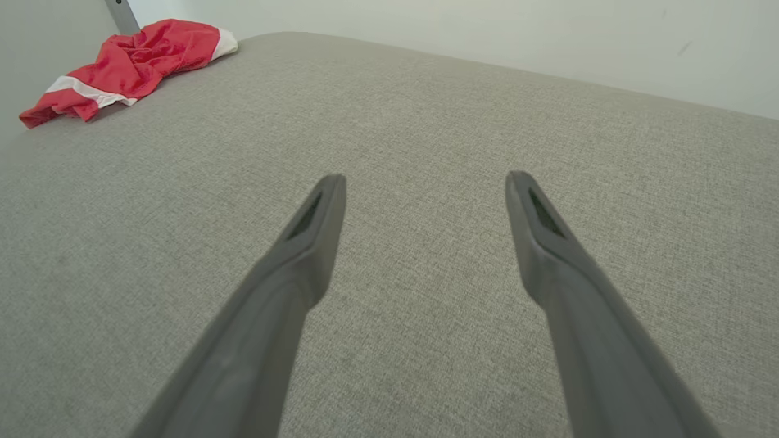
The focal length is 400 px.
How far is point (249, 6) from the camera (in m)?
0.862
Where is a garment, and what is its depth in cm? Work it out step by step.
Position in the image: (132, 68)
Endpoints: (22, 121), (209, 25)
Span in pixels = √((209 − 22)² + (121 − 25)²) = 210 px
Actual span ≈ 22.6 cm
Depth = focal length × actual span ÷ span in pixels = 400 × 22.6 ÷ 210 = 43.0 cm
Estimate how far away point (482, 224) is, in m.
0.226
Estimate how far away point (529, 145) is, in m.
0.283
